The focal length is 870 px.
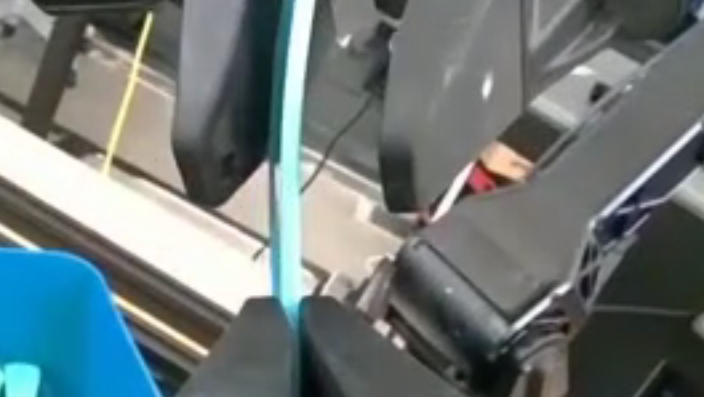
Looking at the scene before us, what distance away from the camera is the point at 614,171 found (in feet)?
1.376

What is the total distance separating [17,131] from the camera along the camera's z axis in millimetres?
608

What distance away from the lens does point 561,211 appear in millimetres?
417

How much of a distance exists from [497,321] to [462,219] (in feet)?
0.175

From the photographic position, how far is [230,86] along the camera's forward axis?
0.121 m

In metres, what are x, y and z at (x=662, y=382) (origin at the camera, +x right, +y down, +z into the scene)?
(0.284, 0.171, 0.867)

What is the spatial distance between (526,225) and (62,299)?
223mm

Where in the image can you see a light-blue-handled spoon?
(292, 174)

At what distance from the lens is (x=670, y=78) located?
431 millimetres

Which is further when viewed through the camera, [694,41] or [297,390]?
[694,41]

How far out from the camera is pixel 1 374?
1.281 ft

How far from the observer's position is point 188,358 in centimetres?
47.1

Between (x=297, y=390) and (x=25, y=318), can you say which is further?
(x=25, y=318)

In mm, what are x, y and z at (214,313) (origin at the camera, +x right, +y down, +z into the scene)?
(-82, 68, 507)

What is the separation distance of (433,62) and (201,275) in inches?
17.72

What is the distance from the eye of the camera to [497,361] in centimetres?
40.3

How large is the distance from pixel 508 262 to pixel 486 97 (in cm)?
29.3
